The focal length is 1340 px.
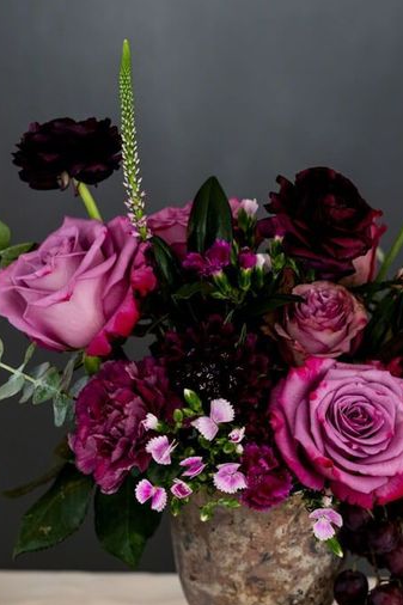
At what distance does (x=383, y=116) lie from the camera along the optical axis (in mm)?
2008

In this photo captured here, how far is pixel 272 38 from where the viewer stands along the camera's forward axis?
2.03m

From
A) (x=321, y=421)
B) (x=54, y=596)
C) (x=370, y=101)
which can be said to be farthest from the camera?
(x=370, y=101)

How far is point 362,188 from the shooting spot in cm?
204

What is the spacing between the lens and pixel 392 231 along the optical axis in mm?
2096

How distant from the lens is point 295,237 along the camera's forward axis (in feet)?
2.53

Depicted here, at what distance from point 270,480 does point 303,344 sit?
0.27 ft

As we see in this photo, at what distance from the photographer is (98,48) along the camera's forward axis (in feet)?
6.64

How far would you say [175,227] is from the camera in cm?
84

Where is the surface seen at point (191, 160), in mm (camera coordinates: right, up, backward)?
(-14, 213, -2037)

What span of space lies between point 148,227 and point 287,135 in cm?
121

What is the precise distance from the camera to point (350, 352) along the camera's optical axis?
2.65 ft

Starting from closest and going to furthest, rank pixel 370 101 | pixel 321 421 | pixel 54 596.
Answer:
pixel 321 421
pixel 54 596
pixel 370 101

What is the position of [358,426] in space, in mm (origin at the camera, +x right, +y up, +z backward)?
(88, -69, -743)

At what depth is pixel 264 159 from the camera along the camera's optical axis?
6.67 feet

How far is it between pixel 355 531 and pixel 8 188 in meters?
1.33

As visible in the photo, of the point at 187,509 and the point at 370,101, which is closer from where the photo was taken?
the point at 187,509

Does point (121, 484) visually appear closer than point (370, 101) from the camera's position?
Yes

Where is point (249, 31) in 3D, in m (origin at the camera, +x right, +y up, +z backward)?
(0.07, 0.40, -2.03)

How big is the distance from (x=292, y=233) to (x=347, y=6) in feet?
4.29

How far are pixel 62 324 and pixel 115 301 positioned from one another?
3 cm

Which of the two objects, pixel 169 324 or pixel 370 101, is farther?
pixel 370 101

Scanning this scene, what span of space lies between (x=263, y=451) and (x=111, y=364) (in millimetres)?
104
